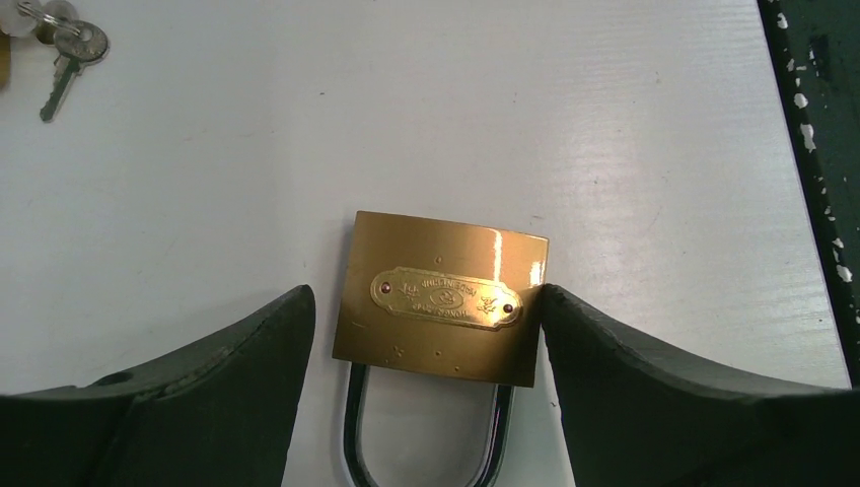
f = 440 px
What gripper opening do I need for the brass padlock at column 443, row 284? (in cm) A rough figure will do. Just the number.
6
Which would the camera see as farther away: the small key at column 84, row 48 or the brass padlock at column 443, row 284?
small key
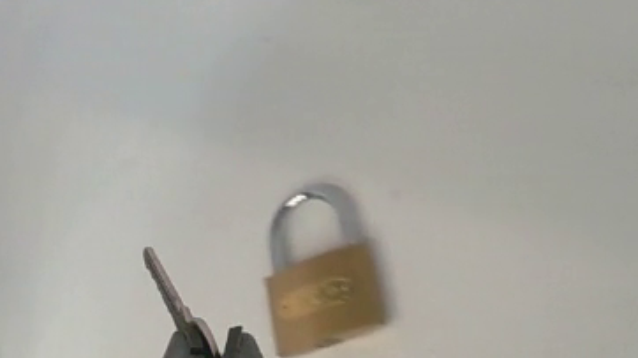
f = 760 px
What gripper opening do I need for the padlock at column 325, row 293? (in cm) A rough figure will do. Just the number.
6
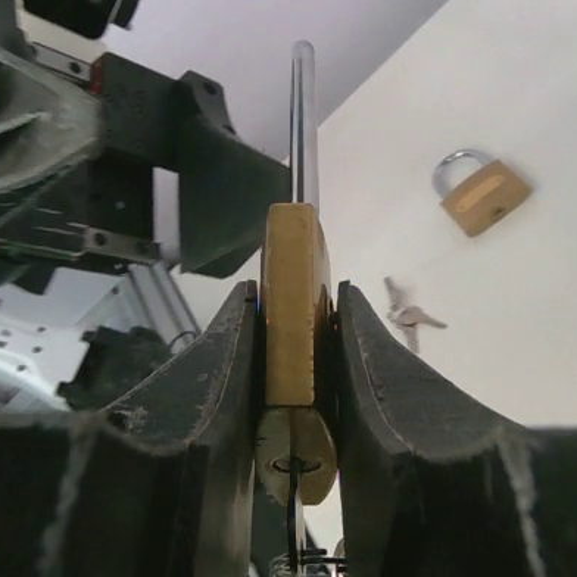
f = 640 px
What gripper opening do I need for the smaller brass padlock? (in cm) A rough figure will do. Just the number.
7
